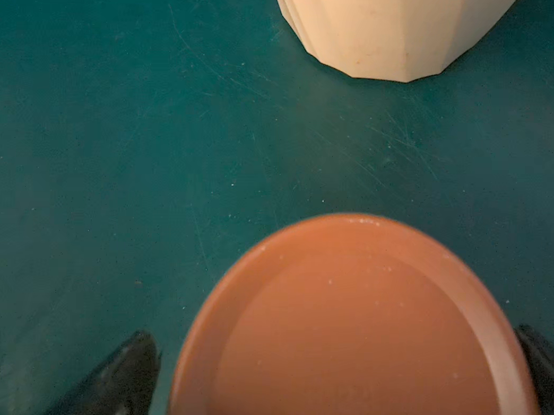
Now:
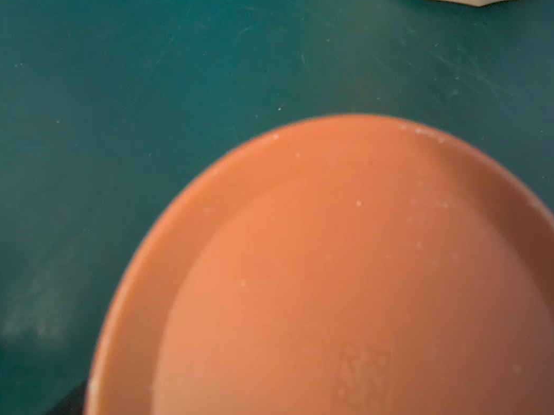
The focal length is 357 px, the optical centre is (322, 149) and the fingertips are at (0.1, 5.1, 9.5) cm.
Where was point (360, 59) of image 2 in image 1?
[304, 134]
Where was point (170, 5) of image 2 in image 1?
[137, 95]
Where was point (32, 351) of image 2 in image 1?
out of view
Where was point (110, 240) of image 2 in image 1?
[77, 317]
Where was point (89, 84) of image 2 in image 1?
[62, 172]
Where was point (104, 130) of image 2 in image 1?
[74, 214]
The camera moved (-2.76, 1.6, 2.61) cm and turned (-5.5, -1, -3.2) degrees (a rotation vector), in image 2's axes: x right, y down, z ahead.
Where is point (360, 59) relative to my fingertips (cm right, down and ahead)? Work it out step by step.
Match in image 1: (304, 134)
Lens distortion: small
With the camera's turn undone = (304, 134) rotated by (5.5, 1, 3.2) degrees = (312, 99)
Shift in x = 312 - 360 = -48 px
Pixels from centre = 312 - 322 = -10 px
Depth = (focal length * move right - pixels from centre * move ahead) / shift = (357 * (-2.76) - (-10) * 2.61) / (-48) = (-985.32 - (-26.1)) / (-48) = -959.22 / (-48) = 20.0 cm
Right of the camera: about 2.1 cm
Down from the camera: about -4.7 cm
From the fingertips = (right, down, depth) - fingertips = (2.1, -4.7, 20.0) - (0.1, 5.1, 9.5) = (2.0, -9.8, 10.5) cm
Between the fingers? no
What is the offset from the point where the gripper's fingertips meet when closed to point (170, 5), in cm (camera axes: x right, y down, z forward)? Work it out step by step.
Match in image 1: (137, 95)
Lens distortion: small, but non-square pixels can throw off triangulation
Depth: about 20.7 cm
Right of the camera: about -8.8 cm
Down from the camera: about -7.7 cm
From the fingertips = (right, down, depth) - fingertips = (-8.8, -7.7, 20.7) - (0.1, 5.1, 9.5) = (-8.9, -12.8, 11.2) cm
Between the fingers? no
